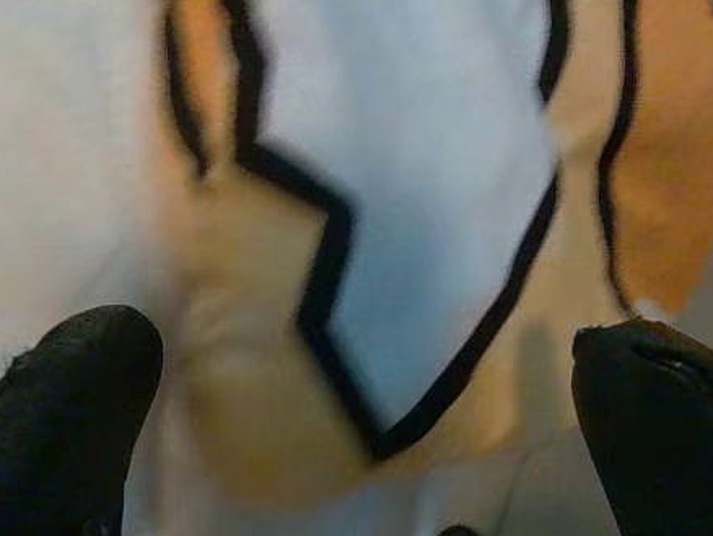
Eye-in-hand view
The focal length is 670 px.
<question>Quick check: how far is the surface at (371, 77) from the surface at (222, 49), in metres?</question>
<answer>0.025 m</answer>
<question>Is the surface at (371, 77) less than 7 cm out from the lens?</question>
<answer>No</answer>
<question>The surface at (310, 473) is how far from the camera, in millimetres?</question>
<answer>115 mm</answer>
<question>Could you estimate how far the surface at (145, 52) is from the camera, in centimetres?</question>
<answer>10.8 cm</answer>
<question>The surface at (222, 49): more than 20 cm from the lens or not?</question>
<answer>No</answer>
